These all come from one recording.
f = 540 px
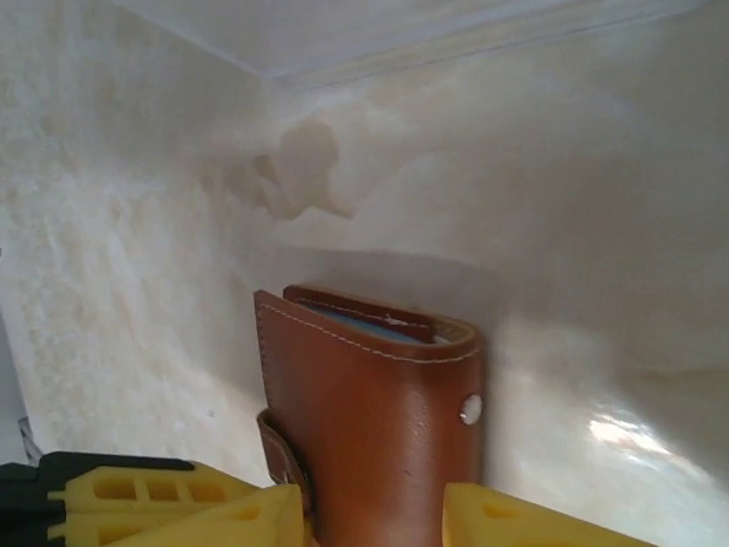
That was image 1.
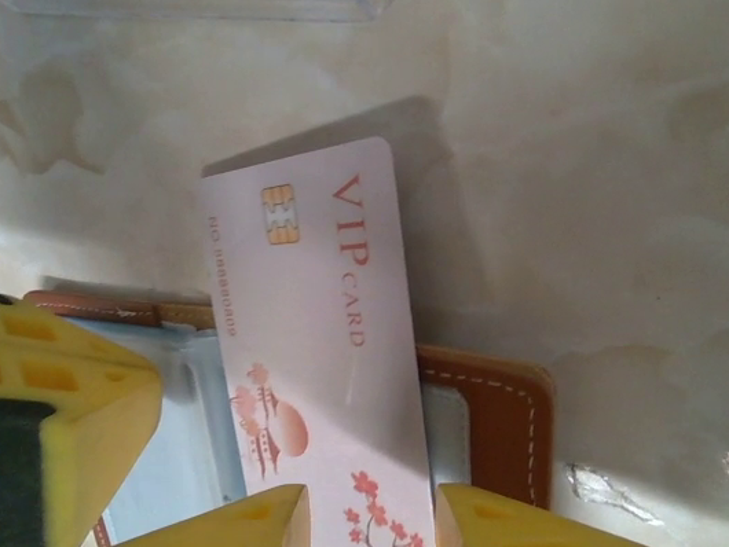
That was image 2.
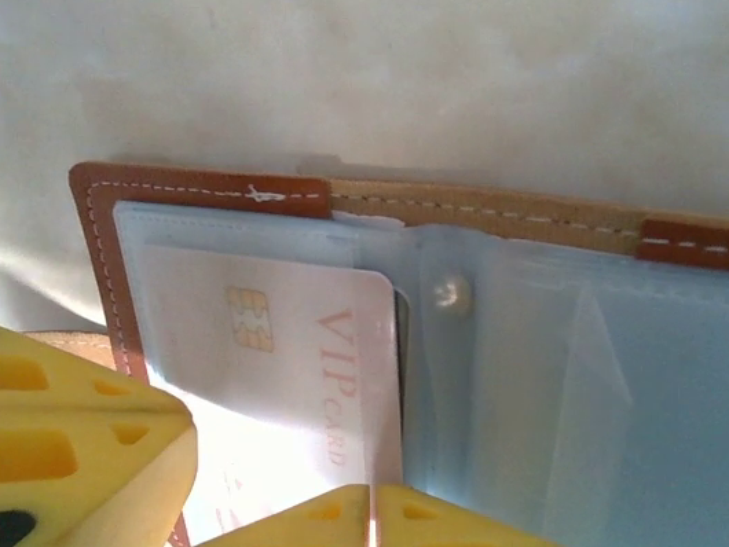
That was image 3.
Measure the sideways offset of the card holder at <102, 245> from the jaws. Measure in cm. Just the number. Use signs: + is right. -5.4
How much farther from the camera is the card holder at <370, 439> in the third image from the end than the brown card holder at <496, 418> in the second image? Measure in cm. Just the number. 3.3
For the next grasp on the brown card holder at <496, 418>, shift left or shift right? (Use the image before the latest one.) right
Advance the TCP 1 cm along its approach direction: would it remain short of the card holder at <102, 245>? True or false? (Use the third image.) true
